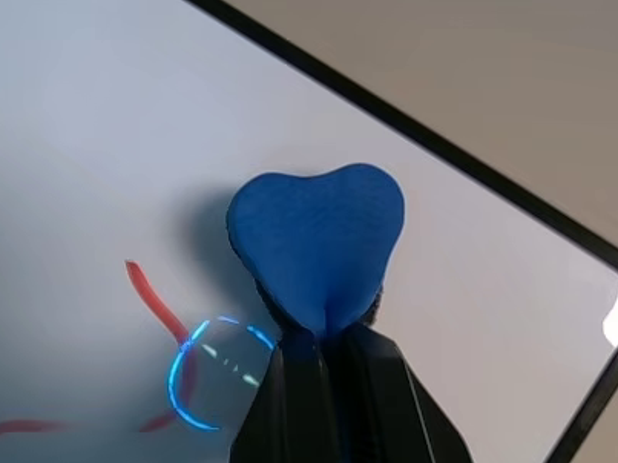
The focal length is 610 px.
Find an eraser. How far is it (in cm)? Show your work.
Position in the image: (316, 242)
Endpoints: (242, 262), (395, 245)
Size in the image = sqrt((395 - 242)**2 + (262 - 245)**2) = 154 px
Real size ~ 3.5 cm
Depth = focal length * real size / size in the image = 610 * 3.5 / 154 = 13.9 cm
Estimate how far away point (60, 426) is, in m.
0.18
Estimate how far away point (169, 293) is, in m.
0.19
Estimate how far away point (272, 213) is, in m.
0.14
